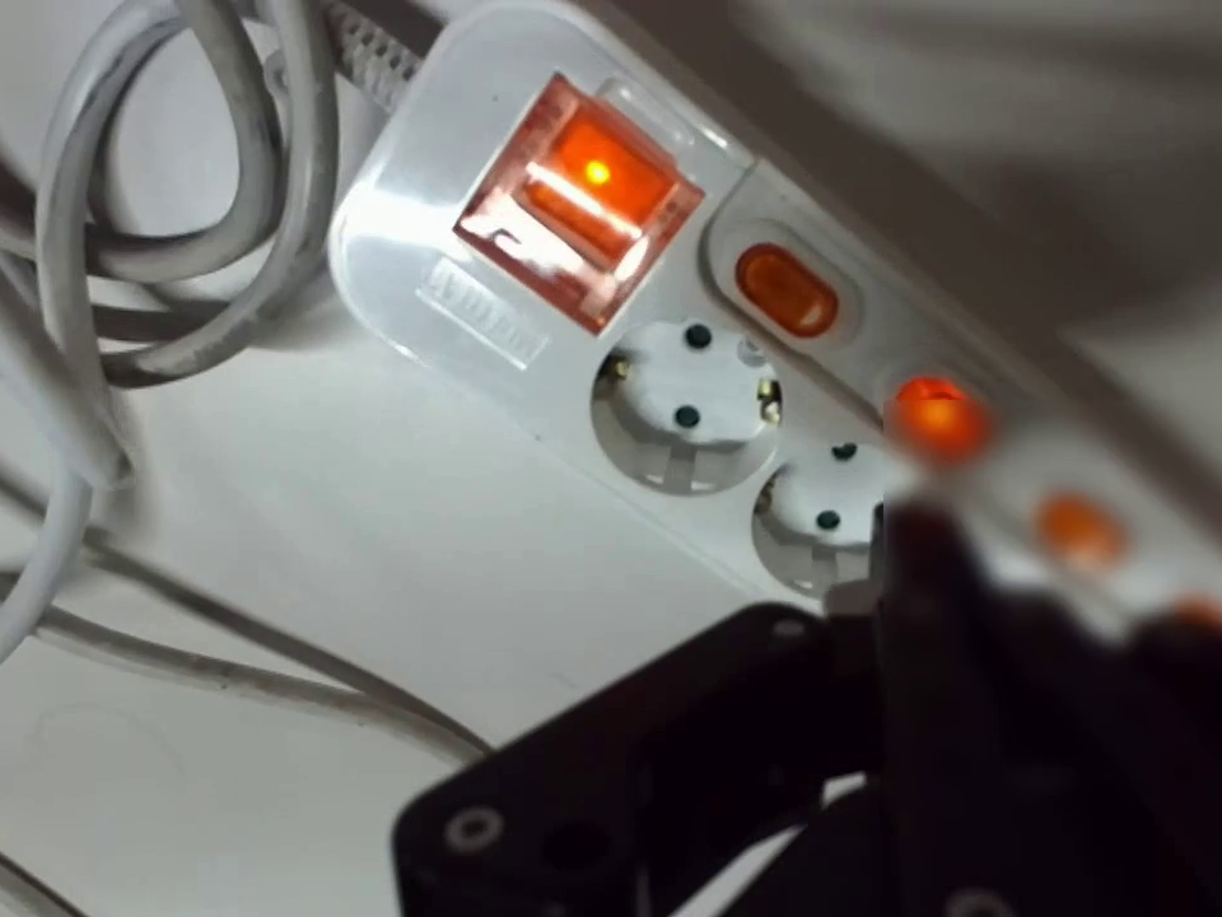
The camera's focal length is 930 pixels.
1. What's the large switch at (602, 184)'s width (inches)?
about 1.3 in
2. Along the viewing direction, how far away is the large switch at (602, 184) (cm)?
about 17.0 cm
